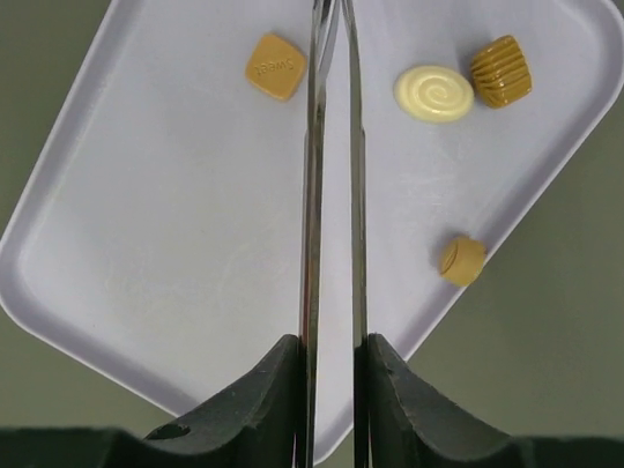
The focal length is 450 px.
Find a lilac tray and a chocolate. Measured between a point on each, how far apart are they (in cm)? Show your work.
Lilac tray: at (148, 266), depth: about 25.5 cm
Chocolate: at (433, 93), depth: about 21.5 cm
Difference in the image plane: about 17.4 cm
Depth difference = 25.5 - 21.5 = 4.0 cm
Distance = sqrt(difference in the image plane^2 + depth difference^2) = sqrt(17.4^2 + 4.0^2) = 17.9 cm
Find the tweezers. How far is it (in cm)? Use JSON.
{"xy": [313, 173], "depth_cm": 23.8}
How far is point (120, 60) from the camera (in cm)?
22.3
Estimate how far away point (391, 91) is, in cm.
22.7
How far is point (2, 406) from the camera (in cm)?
28.5
